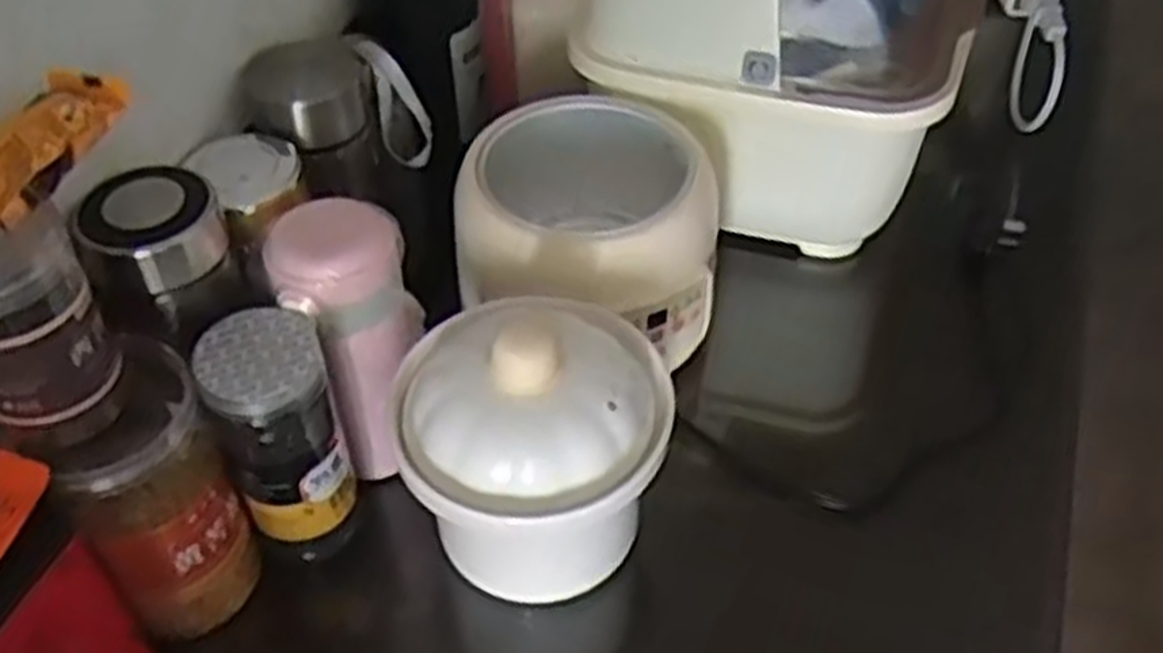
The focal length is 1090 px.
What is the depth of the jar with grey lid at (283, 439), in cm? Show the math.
Endpoints: (239, 311), (315, 542)
True size ≈ 12.7 cm
Size in pixels = sqrt((315 - 239)^2 + (542 - 311)^2) = 243 px
Depth = focal length * true size / size in pixels = 1090 * 12.7 / 243 = 57.0 cm
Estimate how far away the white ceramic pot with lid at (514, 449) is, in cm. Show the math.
Endpoints: (532, 295), (532, 605)
True size ≈ 16.2 cm
Size in pixels = 605 - 295 = 310 px
Depth = focal length * true size / size in pixels = 1090 * 16.2 / 310 = 57.0 cm
